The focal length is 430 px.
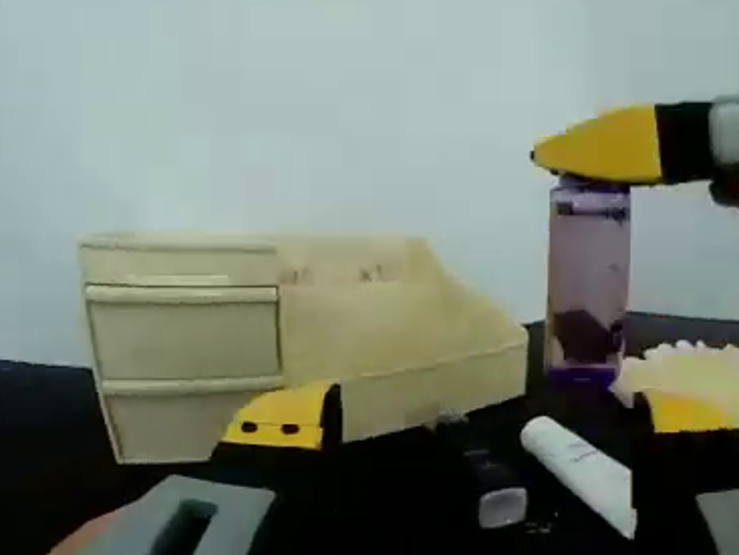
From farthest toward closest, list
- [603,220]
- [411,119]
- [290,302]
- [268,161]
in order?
[411,119] → [268,161] → [290,302] → [603,220]

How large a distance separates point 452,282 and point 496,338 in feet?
0.32

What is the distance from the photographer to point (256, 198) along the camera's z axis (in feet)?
1.52

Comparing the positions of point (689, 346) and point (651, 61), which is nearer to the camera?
point (689, 346)

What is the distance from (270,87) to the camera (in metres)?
0.45

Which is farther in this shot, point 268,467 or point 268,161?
point 268,161

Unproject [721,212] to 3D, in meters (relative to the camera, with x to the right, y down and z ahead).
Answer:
(0.524, -0.079, 0.476)

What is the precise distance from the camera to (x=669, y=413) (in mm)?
82

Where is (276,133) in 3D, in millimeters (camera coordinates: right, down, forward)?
(-112, -158, 463)

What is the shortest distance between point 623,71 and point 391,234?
1.705ft

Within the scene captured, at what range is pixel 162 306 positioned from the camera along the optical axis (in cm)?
24.4

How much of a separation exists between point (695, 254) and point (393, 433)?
0.55 meters

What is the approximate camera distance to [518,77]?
59.1 cm

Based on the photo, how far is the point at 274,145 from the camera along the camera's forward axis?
0.46 m

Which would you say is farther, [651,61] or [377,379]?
[651,61]

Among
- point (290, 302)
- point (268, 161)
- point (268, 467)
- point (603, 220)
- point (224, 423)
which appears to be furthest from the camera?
point (268, 161)

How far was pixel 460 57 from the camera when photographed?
545 millimetres

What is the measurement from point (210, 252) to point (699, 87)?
699mm

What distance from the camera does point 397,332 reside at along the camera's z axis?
1.299 feet

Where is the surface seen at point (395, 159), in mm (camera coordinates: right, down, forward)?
(31, -149, 528)

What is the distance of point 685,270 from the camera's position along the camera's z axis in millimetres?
549

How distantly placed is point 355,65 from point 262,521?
52.2 centimetres

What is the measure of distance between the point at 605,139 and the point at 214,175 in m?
0.41
